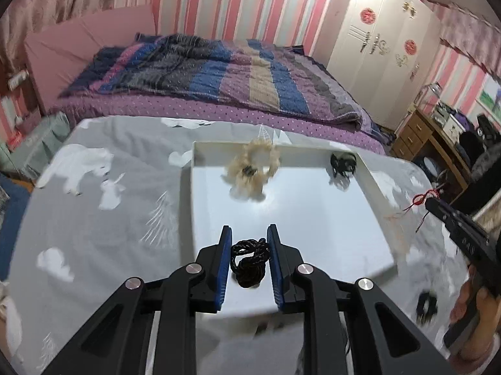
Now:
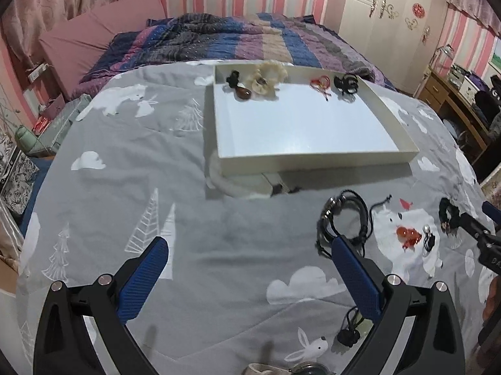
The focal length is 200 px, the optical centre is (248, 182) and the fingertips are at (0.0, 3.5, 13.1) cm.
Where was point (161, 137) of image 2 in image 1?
[131, 251]
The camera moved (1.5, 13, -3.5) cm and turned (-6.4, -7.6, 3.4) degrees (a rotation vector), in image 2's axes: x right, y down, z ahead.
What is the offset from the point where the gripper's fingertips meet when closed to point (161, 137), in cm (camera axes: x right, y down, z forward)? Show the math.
In image 1: (131, 251)
Lens distortion: too large to triangulate
Estimated depth ≈ 25.9 cm
Right of the camera ≈ -12.2 cm
Down from the camera ≈ -6.4 cm
From the fingertips = (right, down, depth) - fingertips = (-12.2, -6.4, 25.9) - (0.0, 3.5, 13.1) = (-12.2, -9.9, 12.8) cm
Between the fingers? no
